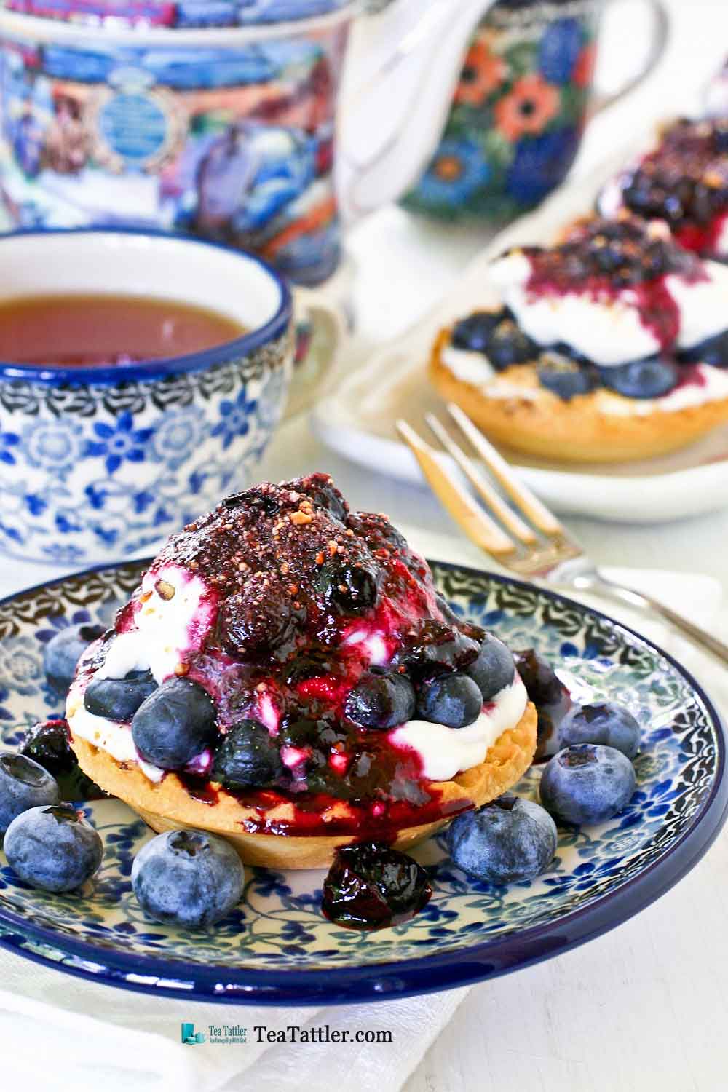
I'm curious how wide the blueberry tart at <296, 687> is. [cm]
About 7.8 centimetres.
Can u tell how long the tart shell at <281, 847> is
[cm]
Around 7.3 centimetres long.
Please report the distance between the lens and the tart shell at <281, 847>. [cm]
Depth: 37.2 centimetres.
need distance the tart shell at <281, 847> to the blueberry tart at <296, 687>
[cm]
I'd say 2.7 centimetres.
